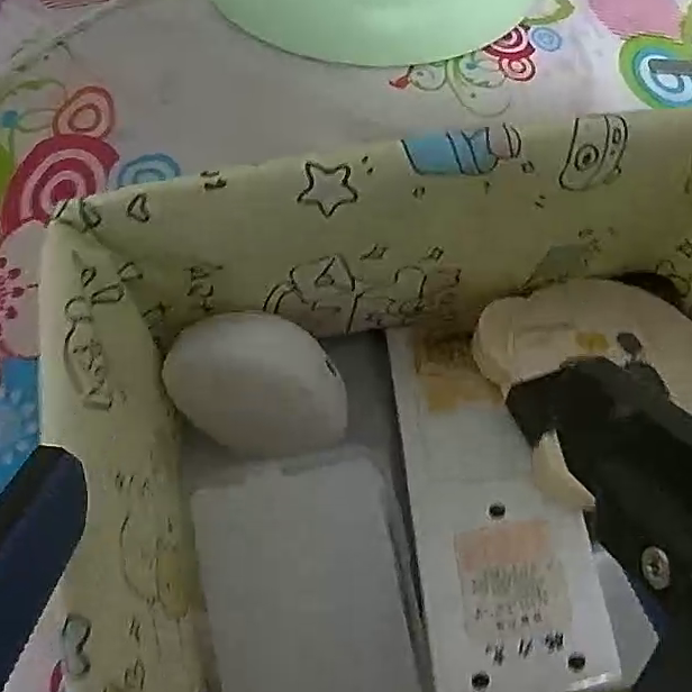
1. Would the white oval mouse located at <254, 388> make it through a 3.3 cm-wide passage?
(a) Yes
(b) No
b
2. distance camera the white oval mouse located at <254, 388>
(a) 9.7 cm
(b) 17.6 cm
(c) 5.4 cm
b
